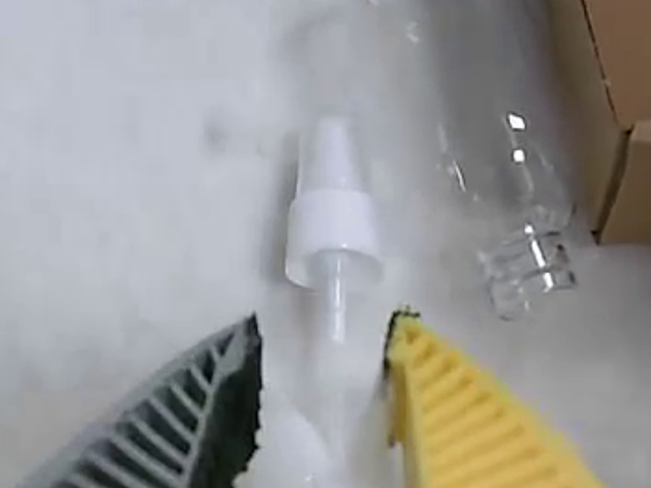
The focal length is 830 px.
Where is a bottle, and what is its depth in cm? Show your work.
Location: (455, 26)
Endpoints: (379, 107), (531, 64)
Size in the image = √((531 − 379)² + (107 − 64)²) = 158 px
Physical size ≈ 4.1 cm
Distance = focal length × physical size ÷ size in the image = 830 × 4.1 ÷ 158 = 21.5 cm
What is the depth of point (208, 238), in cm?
22.4
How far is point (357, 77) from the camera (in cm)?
23.0
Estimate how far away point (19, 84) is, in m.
0.262
